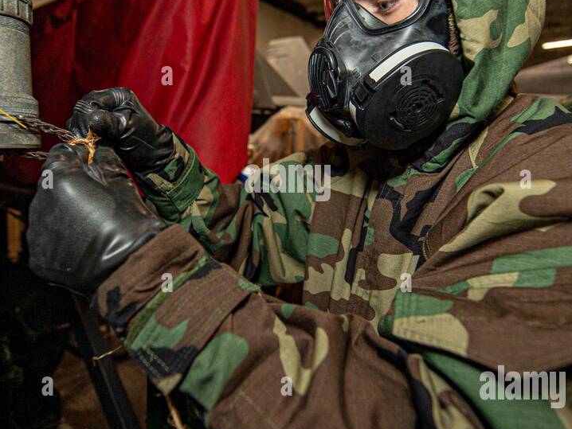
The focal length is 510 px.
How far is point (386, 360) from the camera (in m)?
0.49
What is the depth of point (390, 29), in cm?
67.5
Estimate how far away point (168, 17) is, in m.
1.03
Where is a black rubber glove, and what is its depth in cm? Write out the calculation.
Pixel: (86, 220)
Endpoints: (72, 289), (99, 147)
Apparent size = √((99 - 72)² + (289 - 147)²) = 145 px
Actual size ≈ 14.4 cm
Distance = focal length × actual size / apparent size = 510 × 14.4 / 145 = 50.6 cm
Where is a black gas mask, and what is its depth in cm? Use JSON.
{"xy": [385, 50], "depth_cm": 67.0}
